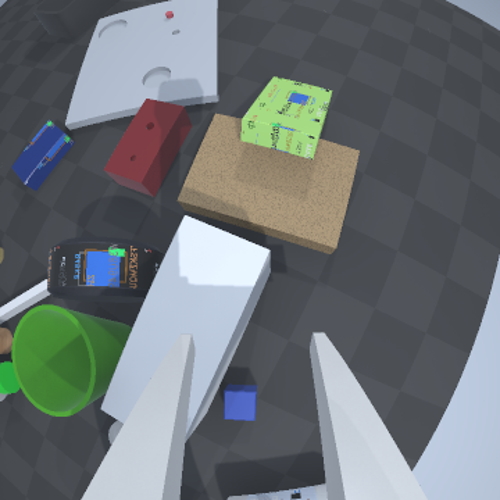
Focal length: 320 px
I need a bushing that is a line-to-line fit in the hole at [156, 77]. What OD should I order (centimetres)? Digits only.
3.1

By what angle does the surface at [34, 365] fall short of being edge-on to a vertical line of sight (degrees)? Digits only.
6

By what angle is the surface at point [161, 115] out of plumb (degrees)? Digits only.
90

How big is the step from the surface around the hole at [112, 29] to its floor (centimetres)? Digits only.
0.6

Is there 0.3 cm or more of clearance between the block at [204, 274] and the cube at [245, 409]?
Yep

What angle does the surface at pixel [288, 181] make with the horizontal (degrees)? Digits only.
0

